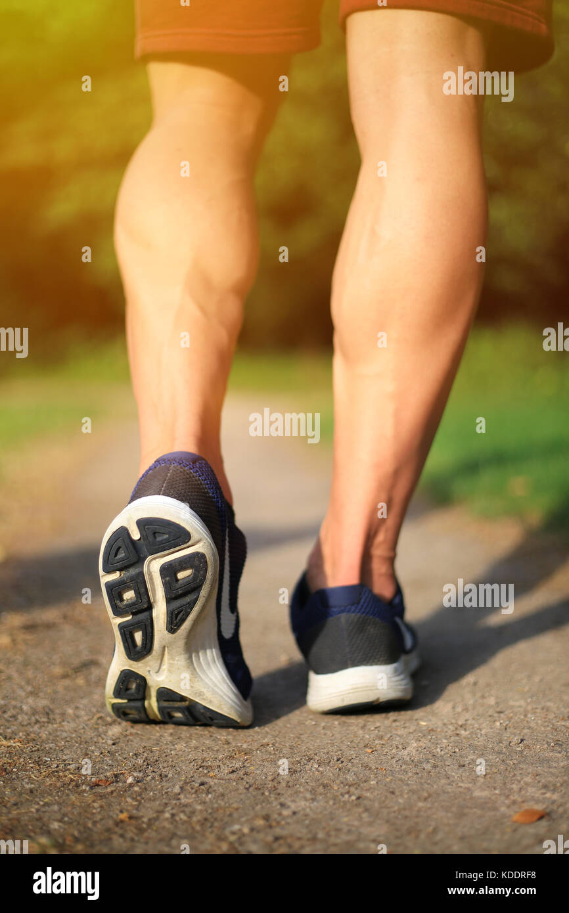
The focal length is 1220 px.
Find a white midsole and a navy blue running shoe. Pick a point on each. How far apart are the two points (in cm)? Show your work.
White midsole: at (196, 634), depth ~ 101.4 cm
Navy blue running shoe: at (176, 599), depth ~ 99.4 cm
Gap across the image ~ 3.5 cm
Depth gap = 101.4 - 99.4 = 2.0 cm
Straight-line distance = sqrt(gap across the image**2 + depth gap**2) = sqrt(3.5**2 + 2.0**2) = 4.0 cm
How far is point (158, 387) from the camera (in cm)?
108.6
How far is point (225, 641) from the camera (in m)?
1.054
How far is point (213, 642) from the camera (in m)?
1.034
